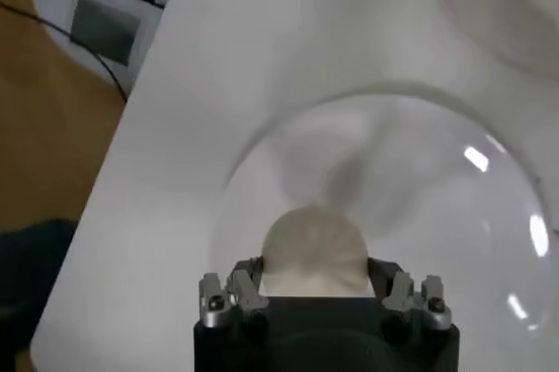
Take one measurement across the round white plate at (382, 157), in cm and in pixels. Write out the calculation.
True size ≈ 30.6 cm
Opposite edges: (245, 156), (549, 276)
Size in the image = √((549 - 245)² + (276 - 156)²) = 327 px
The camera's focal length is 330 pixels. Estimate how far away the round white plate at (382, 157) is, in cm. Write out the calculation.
Distance = focal length × true size / size in the image = 330 × 30.6 / 327 = 30.9 cm
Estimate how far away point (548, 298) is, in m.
0.328
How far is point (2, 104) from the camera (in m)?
0.968
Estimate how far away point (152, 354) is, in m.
0.338
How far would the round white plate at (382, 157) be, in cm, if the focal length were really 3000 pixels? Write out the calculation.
Distance = focal length × true size / size in the image = 3000 × 30.6 / 327 = 280.7 cm
